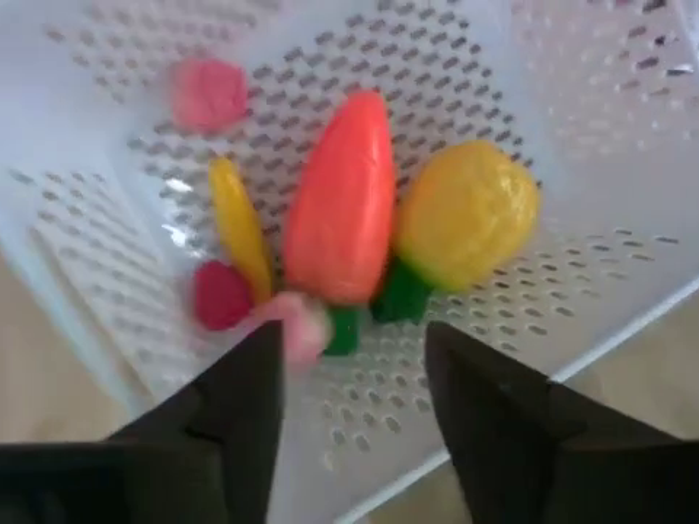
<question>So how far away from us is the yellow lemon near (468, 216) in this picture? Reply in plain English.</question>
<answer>Looks like 16.6 cm.</answer>
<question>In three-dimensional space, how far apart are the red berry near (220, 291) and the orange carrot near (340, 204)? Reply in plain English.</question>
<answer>~5.5 cm</answer>
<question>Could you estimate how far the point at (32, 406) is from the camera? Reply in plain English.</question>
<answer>That's 18.1 cm.</answer>
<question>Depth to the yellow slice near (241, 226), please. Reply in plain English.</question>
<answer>17.8 cm.</answer>
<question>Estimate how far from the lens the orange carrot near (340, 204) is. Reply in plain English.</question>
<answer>Looks like 16.2 cm.</answer>
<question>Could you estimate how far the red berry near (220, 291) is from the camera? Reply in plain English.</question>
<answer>I'd say 17.3 cm.</answer>
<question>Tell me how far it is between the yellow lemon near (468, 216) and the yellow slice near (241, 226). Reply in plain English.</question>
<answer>Around 8.3 cm, point to point.</answer>
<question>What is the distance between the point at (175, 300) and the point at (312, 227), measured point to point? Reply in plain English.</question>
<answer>Around 5.6 cm, point to point.</answer>
